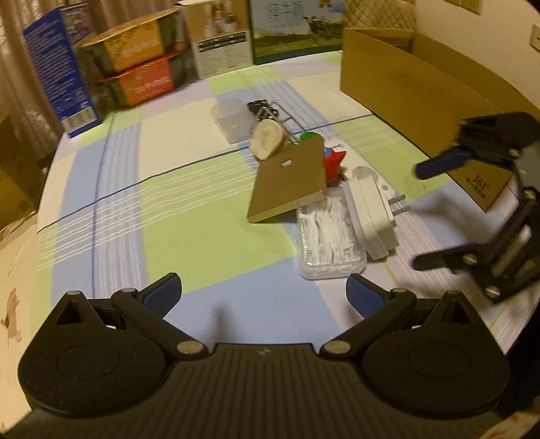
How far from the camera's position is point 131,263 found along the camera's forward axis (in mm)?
240

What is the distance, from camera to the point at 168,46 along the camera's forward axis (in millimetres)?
389

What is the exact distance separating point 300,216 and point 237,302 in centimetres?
9.7

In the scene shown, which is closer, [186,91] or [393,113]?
[393,113]

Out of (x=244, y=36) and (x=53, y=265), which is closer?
(x=53, y=265)

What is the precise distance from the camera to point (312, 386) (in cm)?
4.6

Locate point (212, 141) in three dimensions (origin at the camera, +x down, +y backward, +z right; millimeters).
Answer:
(-105, -352, -75)

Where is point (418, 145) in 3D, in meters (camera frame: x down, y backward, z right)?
(-0.103, -0.317, 0.230)

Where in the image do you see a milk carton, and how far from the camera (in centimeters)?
(293, 30), 47.7 centimeters

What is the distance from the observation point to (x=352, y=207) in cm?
19.9

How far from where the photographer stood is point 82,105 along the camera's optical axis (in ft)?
1.230

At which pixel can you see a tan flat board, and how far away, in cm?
(290, 178), 25.4 cm

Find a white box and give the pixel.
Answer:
[219,44]

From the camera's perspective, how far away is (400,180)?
0.935 feet

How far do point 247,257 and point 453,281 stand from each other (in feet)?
0.704

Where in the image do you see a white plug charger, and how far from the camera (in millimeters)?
(375,216), 183 millimeters

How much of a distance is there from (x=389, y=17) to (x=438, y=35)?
0.814ft

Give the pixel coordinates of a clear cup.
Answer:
(233, 116)

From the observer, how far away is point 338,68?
49.2 centimetres

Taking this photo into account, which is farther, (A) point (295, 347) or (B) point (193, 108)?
(B) point (193, 108)

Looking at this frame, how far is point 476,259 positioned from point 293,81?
1.488 ft

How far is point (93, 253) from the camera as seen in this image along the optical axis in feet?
0.819

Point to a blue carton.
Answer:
(57, 68)
